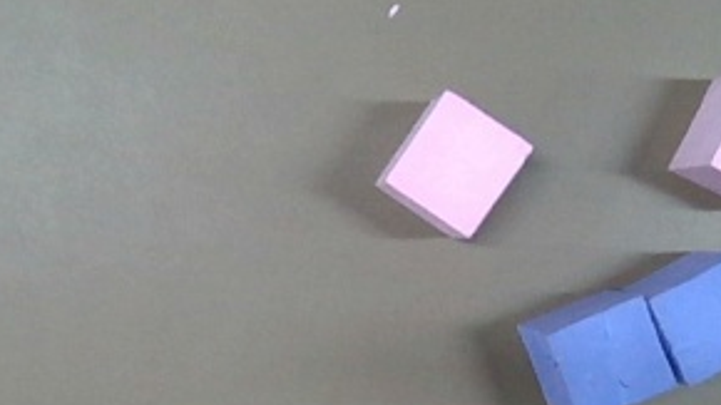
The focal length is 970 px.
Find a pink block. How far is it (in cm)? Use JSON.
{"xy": [461, 157], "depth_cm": 54.8}
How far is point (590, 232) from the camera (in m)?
0.61
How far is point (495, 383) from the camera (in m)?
0.62
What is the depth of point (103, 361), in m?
0.62
